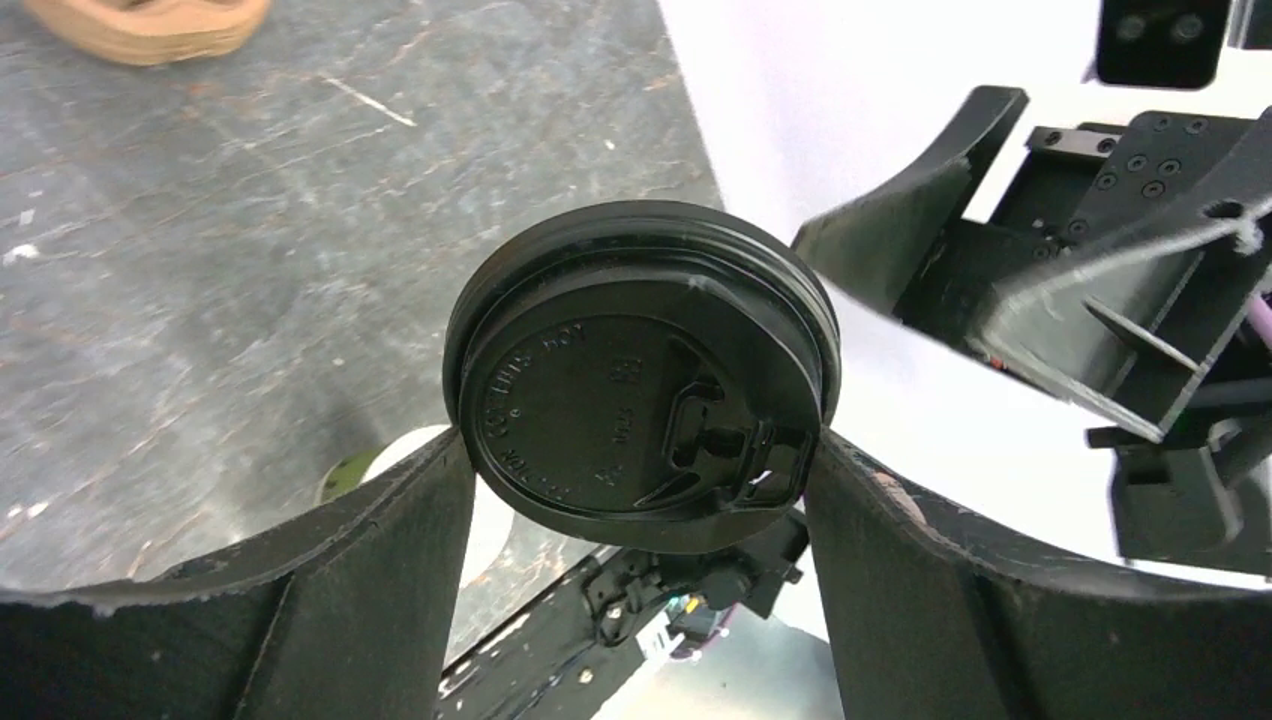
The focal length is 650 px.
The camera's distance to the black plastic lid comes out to 122 mm.
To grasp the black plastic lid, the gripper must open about 81 mm.
